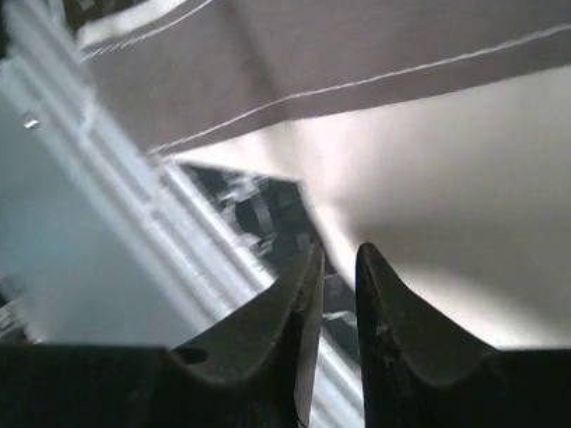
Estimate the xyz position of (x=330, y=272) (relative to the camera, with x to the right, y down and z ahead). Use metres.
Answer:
(0.016, 0.020, 0.188)

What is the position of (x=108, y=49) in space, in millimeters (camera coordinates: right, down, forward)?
(-69, -65, 220)

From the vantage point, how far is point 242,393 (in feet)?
0.15

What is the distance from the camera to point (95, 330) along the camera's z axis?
18.08 inches

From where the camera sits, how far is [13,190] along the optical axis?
16.62 inches

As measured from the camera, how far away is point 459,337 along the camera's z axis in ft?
0.27

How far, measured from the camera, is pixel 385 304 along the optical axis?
0.10 metres

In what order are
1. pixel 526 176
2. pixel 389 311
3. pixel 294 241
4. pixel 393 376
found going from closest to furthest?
pixel 393 376 < pixel 389 311 < pixel 526 176 < pixel 294 241

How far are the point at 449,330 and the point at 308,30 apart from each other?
8.5 centimetres

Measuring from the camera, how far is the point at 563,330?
0.421ft

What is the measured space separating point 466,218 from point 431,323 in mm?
50

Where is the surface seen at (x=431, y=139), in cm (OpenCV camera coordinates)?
(3.4, -1.8, 12.5)

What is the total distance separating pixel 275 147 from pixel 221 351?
0.331ft

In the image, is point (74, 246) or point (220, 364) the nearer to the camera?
point (220, 364)

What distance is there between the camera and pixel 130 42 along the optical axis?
0.20m

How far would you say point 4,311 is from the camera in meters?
0.68

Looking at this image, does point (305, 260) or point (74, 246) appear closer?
point (305, 260)

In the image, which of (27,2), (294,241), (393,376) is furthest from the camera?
(27,2)

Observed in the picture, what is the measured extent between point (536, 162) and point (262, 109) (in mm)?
84

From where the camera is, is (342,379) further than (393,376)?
Yes

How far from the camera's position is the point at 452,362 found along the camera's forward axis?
0.230 ft

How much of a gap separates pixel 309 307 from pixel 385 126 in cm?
5.2
